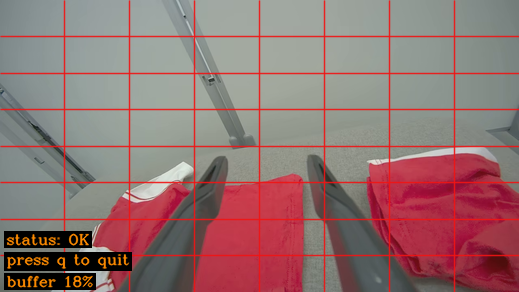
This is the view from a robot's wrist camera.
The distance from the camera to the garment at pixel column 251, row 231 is 0.292 meters.
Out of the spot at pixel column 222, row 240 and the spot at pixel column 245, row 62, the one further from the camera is the spot at pixel column 245, row 62.
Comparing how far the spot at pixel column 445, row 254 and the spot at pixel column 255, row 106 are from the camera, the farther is the spot at pixel column 255, row 106.
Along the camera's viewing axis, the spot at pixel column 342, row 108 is 0.700 meters out.
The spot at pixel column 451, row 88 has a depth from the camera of 0.600 meters.
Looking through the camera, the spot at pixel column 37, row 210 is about 0.824 meters away.
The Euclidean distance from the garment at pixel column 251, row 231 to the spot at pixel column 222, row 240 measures 0.045 meters.
